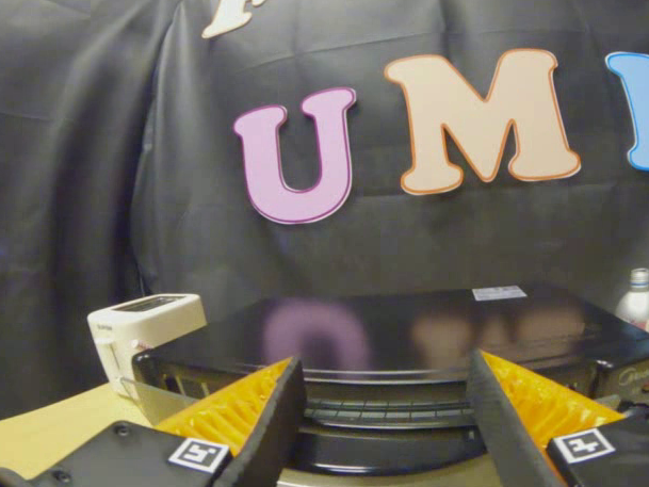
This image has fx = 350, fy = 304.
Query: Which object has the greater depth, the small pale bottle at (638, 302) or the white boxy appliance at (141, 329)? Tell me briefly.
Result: The white boxy appliance is deeper.
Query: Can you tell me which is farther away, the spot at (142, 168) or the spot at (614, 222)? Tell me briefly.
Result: The spot at (142, 168) is the more distant one.
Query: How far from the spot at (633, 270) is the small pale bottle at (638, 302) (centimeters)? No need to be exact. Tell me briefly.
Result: About 31 cm.
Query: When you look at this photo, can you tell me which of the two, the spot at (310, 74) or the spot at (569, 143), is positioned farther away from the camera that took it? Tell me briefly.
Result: The spot at (310, 74) sits farther back.
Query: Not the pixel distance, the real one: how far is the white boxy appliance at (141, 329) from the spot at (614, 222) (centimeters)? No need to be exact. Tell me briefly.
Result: Somewhere around 84 cm.
